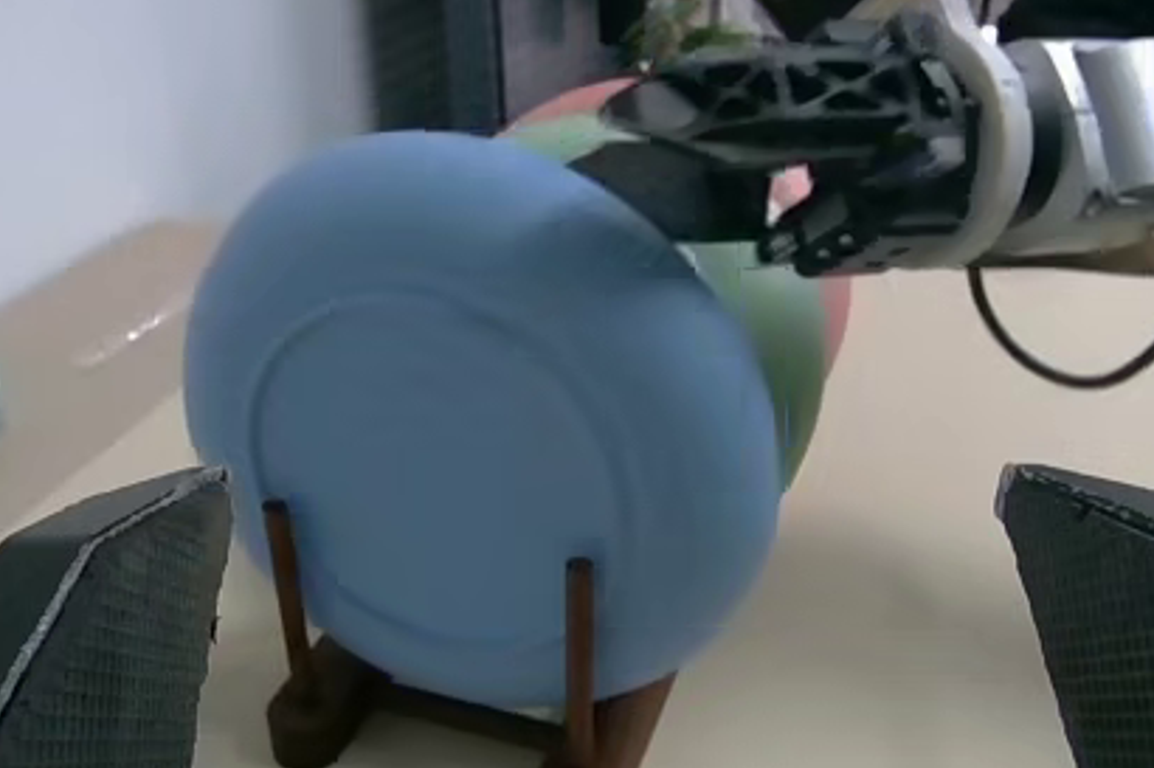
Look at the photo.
(1) Estimate how far from the lens the blue plate @ 488,386 is. (Unit: metres)
Solution: That's 0.279 m.
(2) Test: the blue plate @ 488,386 width greater than 0.41 m? Write 1 for yes and 0 for no.
Solution: 0
